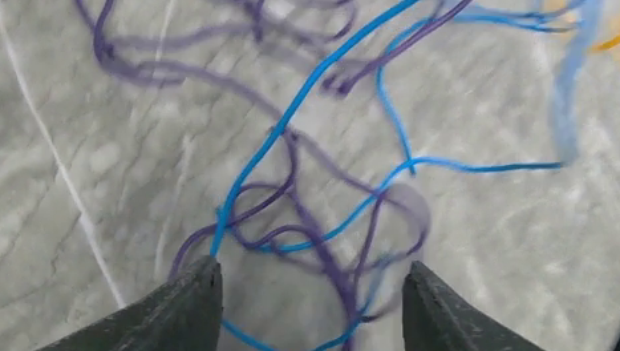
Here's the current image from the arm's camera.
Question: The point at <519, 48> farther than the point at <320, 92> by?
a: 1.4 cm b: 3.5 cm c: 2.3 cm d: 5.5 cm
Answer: d

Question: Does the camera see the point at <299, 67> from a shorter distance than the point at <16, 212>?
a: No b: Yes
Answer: a

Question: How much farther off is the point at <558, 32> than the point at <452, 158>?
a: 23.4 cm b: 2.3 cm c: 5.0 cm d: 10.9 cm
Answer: c

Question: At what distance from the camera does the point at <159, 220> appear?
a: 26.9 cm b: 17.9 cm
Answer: b

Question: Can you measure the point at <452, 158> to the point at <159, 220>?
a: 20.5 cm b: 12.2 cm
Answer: b

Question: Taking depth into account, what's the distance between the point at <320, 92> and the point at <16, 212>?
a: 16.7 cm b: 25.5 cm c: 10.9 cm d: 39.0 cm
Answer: c

